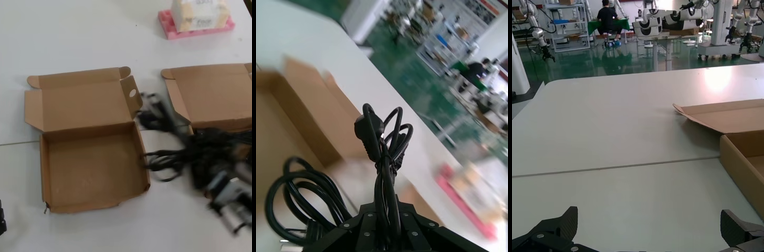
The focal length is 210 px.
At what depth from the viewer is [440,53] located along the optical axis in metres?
5.644

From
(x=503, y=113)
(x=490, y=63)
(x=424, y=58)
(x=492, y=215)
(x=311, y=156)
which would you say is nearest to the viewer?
(x=311, y=156)

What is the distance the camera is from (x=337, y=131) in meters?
0.443

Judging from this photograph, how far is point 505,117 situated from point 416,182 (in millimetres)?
1412

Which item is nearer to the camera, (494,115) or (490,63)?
(494,115)

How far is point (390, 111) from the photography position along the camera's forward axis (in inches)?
29.75

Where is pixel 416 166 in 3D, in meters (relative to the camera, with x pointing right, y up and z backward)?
(0.101, -0.121, -0.612)

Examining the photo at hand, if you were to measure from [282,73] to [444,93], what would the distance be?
4843 mm

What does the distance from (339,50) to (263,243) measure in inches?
28.13

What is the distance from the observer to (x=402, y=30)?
8.541 feet

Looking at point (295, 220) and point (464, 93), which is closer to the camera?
point (295, 220)

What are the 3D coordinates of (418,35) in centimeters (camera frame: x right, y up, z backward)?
(106.6, 260.9, -591.4)

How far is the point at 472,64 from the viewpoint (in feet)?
15.844

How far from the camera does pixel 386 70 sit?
3461 millimetres

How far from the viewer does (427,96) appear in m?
3.930

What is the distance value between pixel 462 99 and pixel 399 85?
1.632 m

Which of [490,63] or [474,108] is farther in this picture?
[490,63]

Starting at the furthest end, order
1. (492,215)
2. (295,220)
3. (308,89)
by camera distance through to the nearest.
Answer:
(492,215) > (308,89) > (295,220)

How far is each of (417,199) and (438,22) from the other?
20.454 ft

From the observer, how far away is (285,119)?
42.0cm

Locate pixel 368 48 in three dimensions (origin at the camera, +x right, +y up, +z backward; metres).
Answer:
(-0.165, 0.957, -2.539)

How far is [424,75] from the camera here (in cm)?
486.3

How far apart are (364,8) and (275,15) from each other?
5.934ft
